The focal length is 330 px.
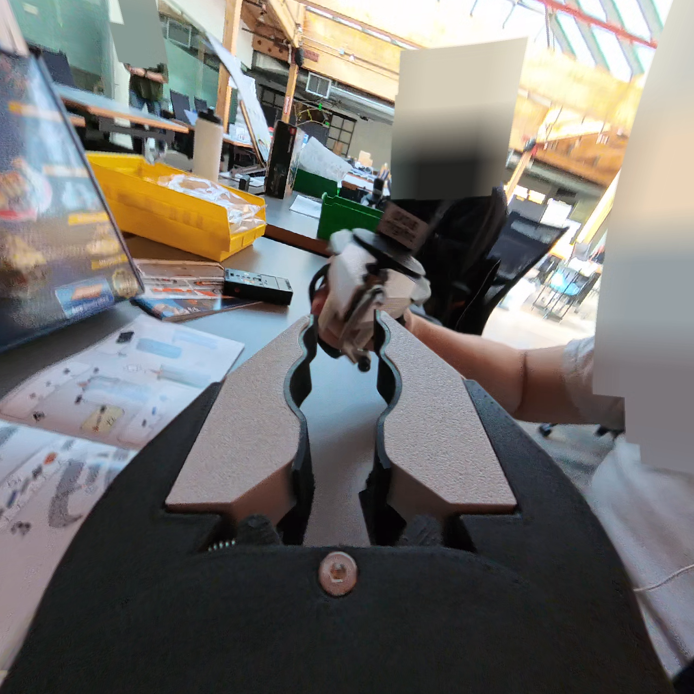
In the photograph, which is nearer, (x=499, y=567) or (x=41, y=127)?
(x=499, y=567)

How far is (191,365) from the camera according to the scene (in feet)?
1.108

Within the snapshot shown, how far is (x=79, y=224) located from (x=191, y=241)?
0.287m

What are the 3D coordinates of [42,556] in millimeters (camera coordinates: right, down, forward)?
(-156, 107, 168)

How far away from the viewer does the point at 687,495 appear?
0.234 m

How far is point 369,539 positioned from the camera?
0.242 metres

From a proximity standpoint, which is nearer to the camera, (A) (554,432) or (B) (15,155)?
(B) (15,155)

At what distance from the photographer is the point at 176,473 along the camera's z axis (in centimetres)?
6.9

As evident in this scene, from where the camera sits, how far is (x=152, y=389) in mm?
290

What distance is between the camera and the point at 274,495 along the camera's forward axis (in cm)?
6.9

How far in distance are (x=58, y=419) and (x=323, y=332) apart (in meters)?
0.206

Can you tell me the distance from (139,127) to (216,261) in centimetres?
271.5

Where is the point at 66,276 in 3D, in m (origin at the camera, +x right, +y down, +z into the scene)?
(-0.254, -0.063, 0.296)

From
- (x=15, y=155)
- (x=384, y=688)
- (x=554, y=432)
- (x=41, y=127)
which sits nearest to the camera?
(x=384, y=688)

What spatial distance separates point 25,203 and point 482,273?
4.309ft

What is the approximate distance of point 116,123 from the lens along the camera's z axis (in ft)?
6.981

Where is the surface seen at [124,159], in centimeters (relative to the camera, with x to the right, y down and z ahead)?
(-45.2, -38.0, 66.1)

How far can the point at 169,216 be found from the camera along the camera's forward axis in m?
0.568

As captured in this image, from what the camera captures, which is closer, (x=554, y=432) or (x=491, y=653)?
(x=491, y=653)

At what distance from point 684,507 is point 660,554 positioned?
0.037m

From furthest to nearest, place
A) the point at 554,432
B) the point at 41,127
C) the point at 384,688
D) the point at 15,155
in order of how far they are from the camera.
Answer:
the point at 554,432
the point at 41,127
the point at 15,155
the point at 384,688

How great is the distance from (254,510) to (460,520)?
40mm

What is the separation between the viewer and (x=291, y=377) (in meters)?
0.096
